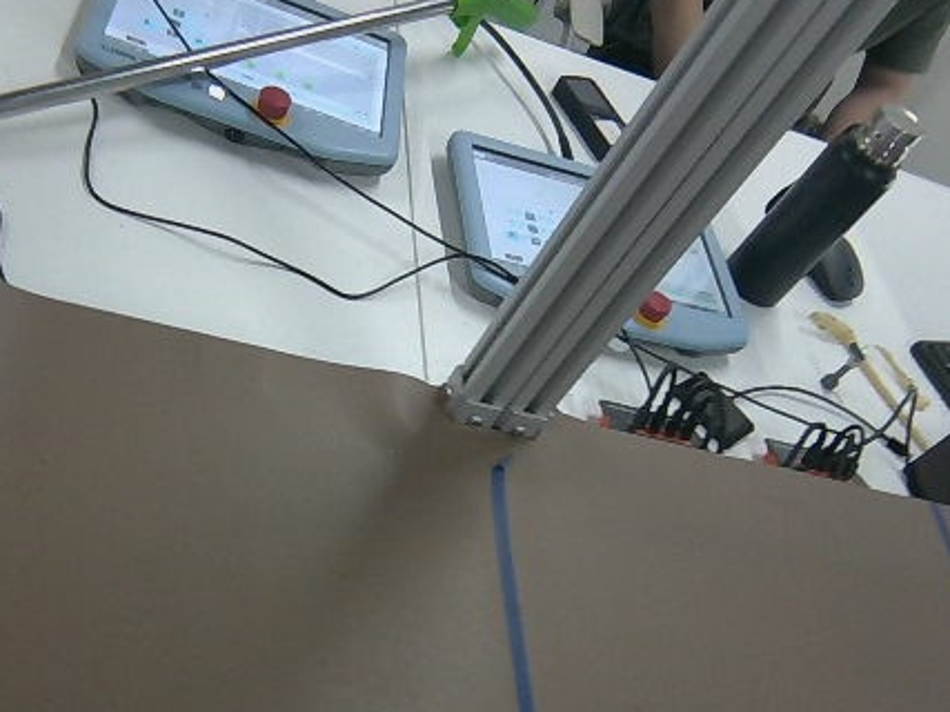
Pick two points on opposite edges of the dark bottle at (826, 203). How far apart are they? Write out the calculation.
True span ≈ 6.7 cm
Edge pixels: (800, 178), (849, 226)
Span in pixels = √((849 − 800)² + (226 − 178)²) = 69 px
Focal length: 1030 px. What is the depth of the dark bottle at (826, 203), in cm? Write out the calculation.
Depth = focal length × true span / span in pixels = 1030 × 6.7 / 69 = 100.0 cm
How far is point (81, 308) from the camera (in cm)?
62.3
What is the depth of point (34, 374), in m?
0.58
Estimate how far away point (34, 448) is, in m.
0.56
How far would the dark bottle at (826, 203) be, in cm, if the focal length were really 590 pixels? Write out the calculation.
Depth = focal length × true span / span in pixels = 590 × 6.7 / 69 = 57.3 cm
